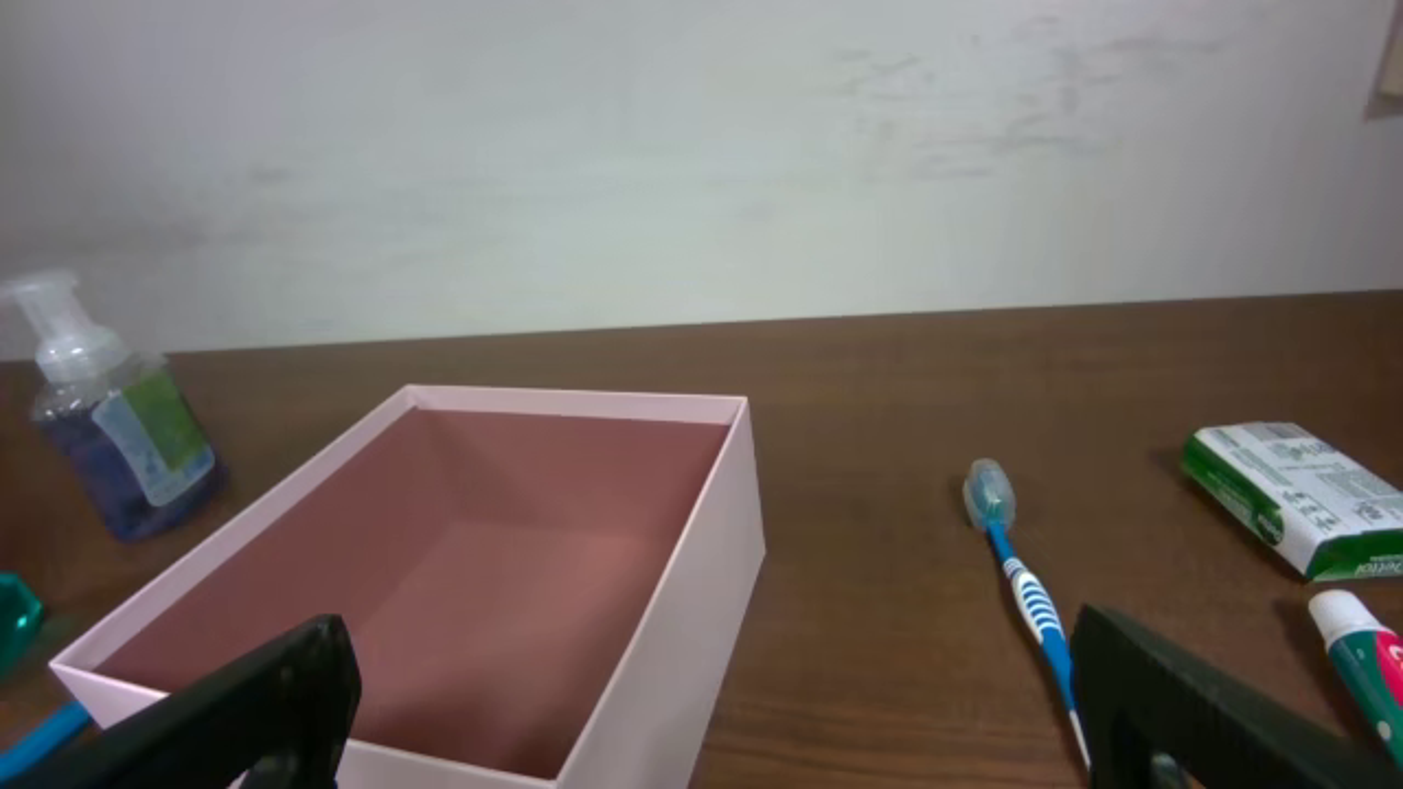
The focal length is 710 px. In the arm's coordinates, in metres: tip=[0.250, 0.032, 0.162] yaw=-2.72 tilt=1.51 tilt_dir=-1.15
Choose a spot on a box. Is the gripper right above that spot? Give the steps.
Box: pixel (1312, 502)
Spot straight below the gripper: below the image
Gap right in the image ≈ 0.251 m
Gap up in the image ≈ 0.180 m
Image right, in the arm's axes = (cos(yaw), sin(yaw)) = (cos(-2.72), sin(-2.72)) = (-0.912, -0.409)
Image up, in the arm's axes = (-sin(yaw), cos(yaw)) = (0.409, -0.912)
Move = gap right × image right + gap up × image up = 0.251 × (-0.912, -0.409) + 0.180 × (0.409, -0.912) = (-0.155, -0.267) m
New position = tip + move = (0.250, 0.032) + (-0.155, -0.267) = (0.095, -0.235) m
Distance to move = √((-0.155)² + (-0.267)²) = 0.309 m
Lined up (within 0.02 m)? 0.309 ≥ 0.02, so no
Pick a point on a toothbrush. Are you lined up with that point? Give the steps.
Toothbrush: pixel (987, 483)
Spot straight below the gripper: below the image
Gap right in the image ≈ 0.129 m
Gap up in the image ≈ 0.228 m
Image right, in the arm's axes = (cos(yaw), sin(yaw)) = (cos(-2.72), sin(-2.72)) = (-0.912, -0.409)
Image up, in the arm's axes = (-sin(yaw), cos(yaw)) = (0.409, -0.912)
Move = gap right × image right + gap up × image up = 0.129 × (-0.912, -0.409) + 0.228 × (0.409, -0.912) = (-0.024, -0.261) m
New position = tip + move = (0.250, 0.032) + (-0.024, -0.261) = (0.226, -0.229) m
Distance to move = √((-0.024)² + (-0.261)²) = 0.262 m
Lined up (within 0.02 m)? 0.262 ≥ 0.02, so no
